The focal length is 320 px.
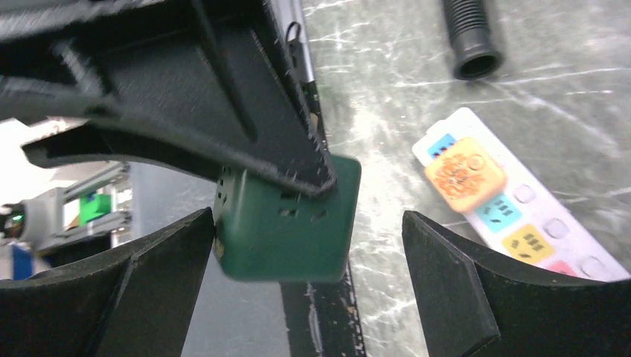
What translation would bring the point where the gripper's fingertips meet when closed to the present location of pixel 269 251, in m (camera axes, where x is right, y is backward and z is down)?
(-0.015, 0.020, 0.011)

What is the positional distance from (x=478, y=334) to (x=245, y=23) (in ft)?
0.40

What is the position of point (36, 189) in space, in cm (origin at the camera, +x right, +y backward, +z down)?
(-88.1, -98.8, 3.8)

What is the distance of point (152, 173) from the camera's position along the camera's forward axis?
27.21 inches

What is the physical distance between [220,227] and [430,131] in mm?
333

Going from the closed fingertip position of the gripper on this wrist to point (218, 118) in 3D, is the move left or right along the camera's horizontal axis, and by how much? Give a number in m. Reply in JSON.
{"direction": "left", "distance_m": 0.030}

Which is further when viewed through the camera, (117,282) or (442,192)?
(442,192)

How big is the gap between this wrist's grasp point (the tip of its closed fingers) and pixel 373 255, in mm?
300

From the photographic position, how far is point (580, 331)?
2.03 inches

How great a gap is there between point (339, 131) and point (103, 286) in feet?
1.38

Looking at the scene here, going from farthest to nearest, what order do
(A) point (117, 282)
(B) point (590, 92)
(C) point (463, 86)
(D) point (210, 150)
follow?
(C) point (463, 86), (B) point (590, 92), (D) point (210, 150), (A) point (117, 282)

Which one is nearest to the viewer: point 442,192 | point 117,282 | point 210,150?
point 117,282

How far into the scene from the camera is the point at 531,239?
31.7 centimetres

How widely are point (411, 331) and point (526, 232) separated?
0.18 meters

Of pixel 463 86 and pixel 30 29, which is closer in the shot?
pixel 30 29

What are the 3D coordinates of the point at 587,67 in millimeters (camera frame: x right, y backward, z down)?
(281, -336, -116)

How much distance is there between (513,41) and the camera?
37.5cm

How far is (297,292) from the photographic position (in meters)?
0.47

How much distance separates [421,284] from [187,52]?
0.387 ft

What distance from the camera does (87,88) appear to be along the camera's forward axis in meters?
0.09

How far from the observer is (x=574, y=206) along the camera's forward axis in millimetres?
327

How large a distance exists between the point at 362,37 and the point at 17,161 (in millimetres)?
1261

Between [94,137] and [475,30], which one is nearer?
[94,137]

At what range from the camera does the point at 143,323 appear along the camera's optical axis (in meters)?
0.09

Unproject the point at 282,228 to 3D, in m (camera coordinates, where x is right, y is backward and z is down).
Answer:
(-0.016, -0.129, 0.021)

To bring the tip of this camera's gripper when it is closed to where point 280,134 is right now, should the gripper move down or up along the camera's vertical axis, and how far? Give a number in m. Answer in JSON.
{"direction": "up", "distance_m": 0.035}

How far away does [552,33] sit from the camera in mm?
356
